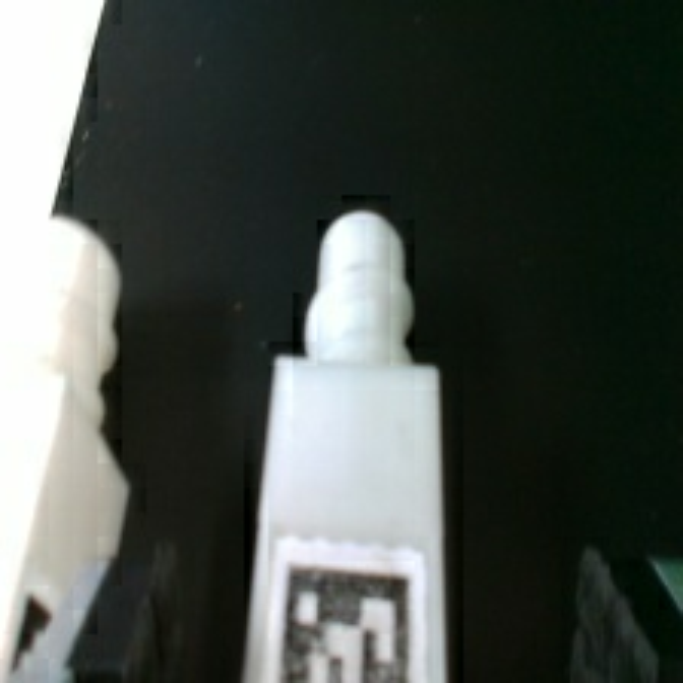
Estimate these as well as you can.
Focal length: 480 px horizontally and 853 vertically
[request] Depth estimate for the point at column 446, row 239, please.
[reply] Somewhere near 138 mm.
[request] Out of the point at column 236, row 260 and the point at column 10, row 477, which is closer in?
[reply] The point at column 10, row 477 is the nearer one.
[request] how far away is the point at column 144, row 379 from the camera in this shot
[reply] About 125 mm from the camera.
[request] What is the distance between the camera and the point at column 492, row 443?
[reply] 118 mm or so.
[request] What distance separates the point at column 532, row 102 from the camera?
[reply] Somewhere near 155 mm.
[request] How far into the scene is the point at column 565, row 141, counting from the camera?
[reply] Approximately 149 mm.
